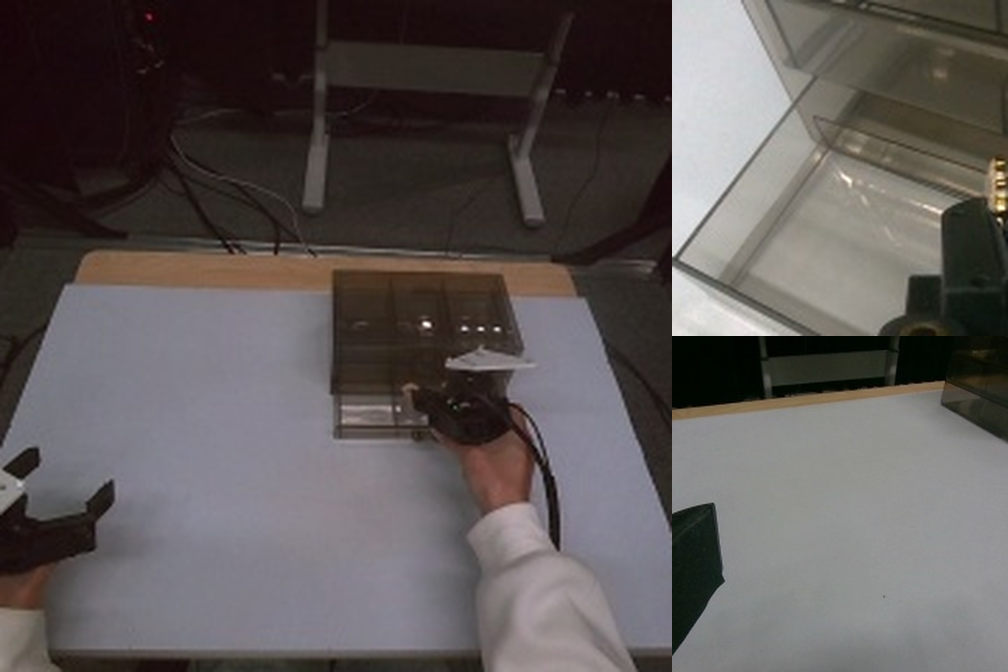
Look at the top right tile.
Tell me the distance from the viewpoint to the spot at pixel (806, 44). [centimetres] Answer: 16.8 centimetres
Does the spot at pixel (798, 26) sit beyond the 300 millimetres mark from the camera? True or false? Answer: False
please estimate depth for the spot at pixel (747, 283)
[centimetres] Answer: 18.6 centimetres
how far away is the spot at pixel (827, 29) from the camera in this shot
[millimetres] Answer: 156 millimetres
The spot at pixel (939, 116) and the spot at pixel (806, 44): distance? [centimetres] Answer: 4.4 centimetres
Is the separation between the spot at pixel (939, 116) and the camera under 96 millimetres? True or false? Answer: False
